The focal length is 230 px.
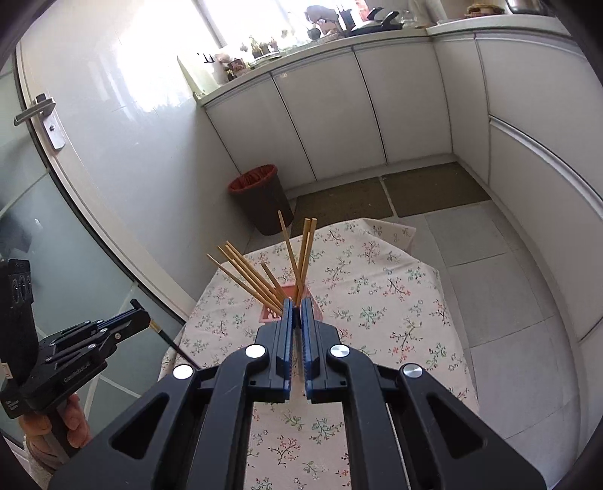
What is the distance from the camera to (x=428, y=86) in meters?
0.77

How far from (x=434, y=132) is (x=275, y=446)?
1.36 meters

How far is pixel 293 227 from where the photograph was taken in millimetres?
1183

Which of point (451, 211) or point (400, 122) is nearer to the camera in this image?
point (451, 211)

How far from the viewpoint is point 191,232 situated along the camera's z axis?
33.27 inches

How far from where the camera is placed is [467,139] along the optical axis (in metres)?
0.77

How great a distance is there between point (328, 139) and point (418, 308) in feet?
3.18

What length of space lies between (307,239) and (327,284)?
166 millimetres

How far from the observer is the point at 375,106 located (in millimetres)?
912

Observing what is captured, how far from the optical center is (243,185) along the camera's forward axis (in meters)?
1.17

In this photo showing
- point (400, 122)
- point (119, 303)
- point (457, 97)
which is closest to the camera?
point (119, 303)

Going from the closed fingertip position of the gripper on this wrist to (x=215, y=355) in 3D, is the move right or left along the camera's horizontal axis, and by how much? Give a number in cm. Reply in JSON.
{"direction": "left", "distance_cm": 18.7}

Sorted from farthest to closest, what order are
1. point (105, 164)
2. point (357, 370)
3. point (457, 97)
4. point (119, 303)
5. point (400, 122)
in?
point (400, 122), point (457, 97), point (105, 164), point (119, 303), point (357, 370)

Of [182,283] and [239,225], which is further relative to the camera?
[239,225]

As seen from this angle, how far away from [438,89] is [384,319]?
43.86 inches

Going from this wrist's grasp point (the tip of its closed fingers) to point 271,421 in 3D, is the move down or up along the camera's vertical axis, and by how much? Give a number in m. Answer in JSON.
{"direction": "down", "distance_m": 0.260}

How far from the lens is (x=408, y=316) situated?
368 millimetres

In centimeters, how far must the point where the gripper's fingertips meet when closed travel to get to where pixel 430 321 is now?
32.6

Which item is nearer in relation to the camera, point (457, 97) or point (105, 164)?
point (105, 164)

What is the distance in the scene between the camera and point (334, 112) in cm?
96.8

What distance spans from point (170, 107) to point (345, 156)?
0.90 m

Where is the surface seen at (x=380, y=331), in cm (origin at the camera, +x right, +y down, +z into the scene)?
(14.6, 14.4, 37.3)

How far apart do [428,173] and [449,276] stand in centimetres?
68.9

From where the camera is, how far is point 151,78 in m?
0.64

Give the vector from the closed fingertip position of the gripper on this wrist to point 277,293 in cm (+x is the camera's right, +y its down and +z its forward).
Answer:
(-3.6, 4.0, 26.9)

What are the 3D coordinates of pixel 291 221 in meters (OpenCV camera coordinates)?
(-0.028, -0.145, 1.217)

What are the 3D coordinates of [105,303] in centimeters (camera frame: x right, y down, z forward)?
(-43.4, 12.2, 38.1)
